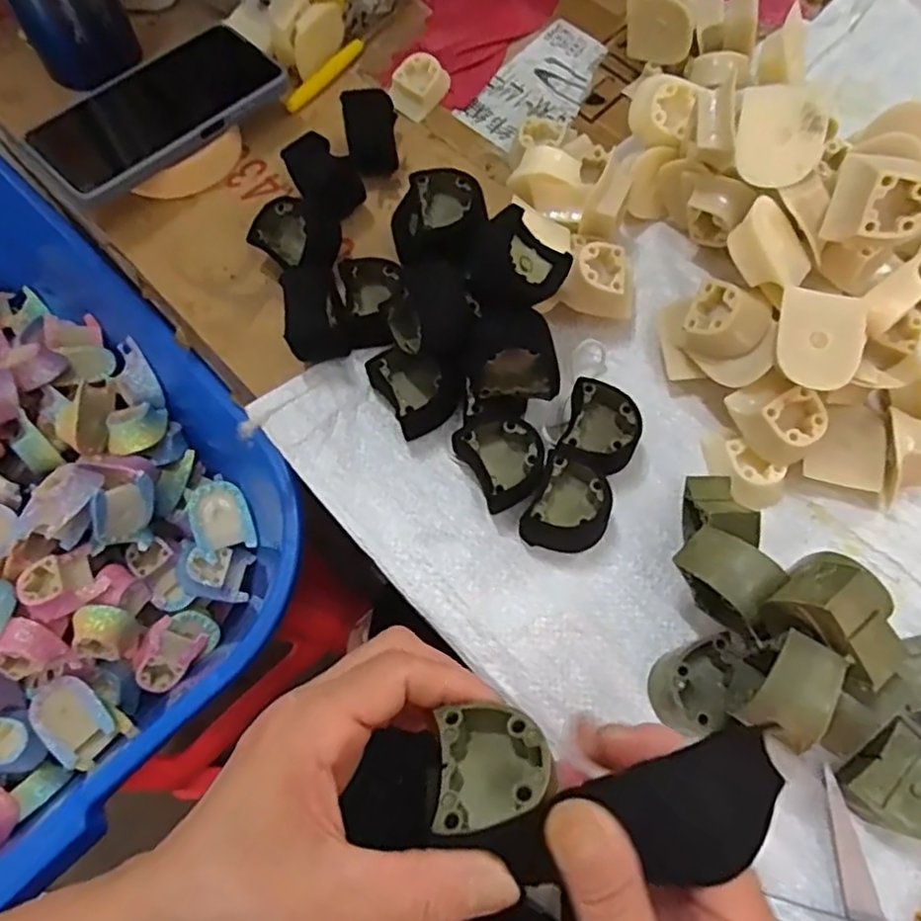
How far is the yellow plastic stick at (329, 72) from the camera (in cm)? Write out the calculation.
Edges: (286, 110), (363, 42)
Real span ≈ 7.6 cm
Apparent span = √((363 - 286)² + (110 - 42)²) = 103 px
Focal length ≈ 650 px
Depth = focal length × real span / apparent span = 650 × 7.6 / 103 = 48.0 cm
